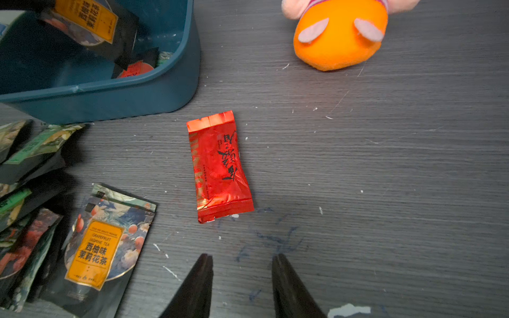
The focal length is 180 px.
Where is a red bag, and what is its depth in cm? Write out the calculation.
Position in the image: (218, 165)
Endpoints: (205, 117), (226, 216)
Apparent span = √((226 − 205)² + (216 − 117)²) = 101 px
Physical span ≈ 10.1 cm
Distance from the camera = focal length × physical span / apparent span = 180 × 10.1 / 101 = 18.0 cm
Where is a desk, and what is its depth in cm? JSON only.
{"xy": [385, 165], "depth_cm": 16.9}
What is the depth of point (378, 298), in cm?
13.4
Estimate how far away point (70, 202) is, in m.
0.198
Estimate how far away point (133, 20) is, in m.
0.226
